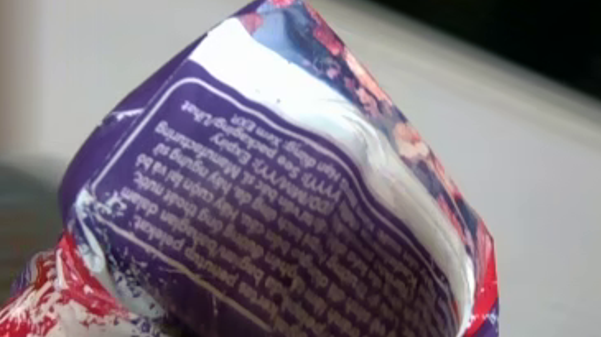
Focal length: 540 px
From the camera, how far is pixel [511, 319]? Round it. approx. 26 inches
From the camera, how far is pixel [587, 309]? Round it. approx. 25 inches
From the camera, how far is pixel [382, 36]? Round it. approx. 22 inches
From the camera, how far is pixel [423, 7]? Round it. approx. 21 inches
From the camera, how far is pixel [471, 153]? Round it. approx. 23 inches
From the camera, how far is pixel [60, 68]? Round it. approx. 25 inches
